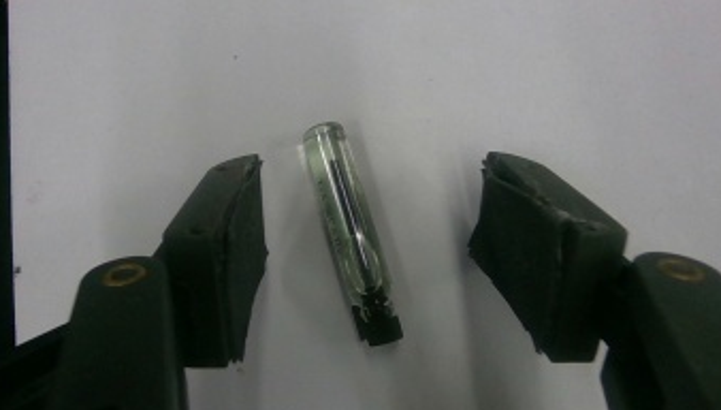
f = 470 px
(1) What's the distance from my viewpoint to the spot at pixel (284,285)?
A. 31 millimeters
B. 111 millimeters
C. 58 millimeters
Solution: B.
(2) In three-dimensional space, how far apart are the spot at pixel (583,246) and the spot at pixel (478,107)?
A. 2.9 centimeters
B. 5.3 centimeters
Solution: B.
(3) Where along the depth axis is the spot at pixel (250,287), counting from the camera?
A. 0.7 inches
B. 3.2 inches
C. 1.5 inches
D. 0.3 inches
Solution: B.
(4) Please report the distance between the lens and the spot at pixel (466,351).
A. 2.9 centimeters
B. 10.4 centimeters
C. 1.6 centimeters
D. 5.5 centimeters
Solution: B.
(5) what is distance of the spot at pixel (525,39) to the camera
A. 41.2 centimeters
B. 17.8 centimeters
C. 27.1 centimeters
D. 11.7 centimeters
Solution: D.
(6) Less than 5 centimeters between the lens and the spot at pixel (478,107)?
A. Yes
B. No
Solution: B.
